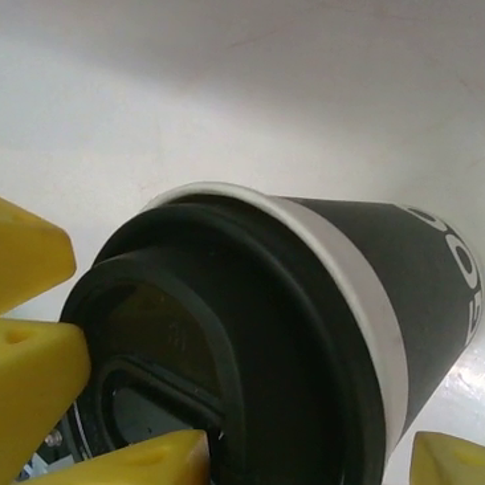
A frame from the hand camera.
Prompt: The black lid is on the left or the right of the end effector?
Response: Left

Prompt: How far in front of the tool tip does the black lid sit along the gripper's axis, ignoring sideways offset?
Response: About 6 millimetres

